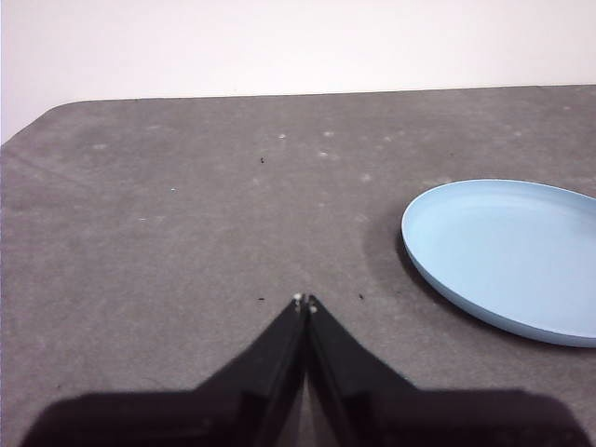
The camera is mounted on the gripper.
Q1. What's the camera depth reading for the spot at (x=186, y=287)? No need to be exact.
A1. 316 mm

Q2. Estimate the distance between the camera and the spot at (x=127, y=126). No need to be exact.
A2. 621 mm

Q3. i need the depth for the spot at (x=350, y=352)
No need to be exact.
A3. 93 mm

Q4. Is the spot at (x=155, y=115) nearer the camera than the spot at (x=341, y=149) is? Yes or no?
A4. No

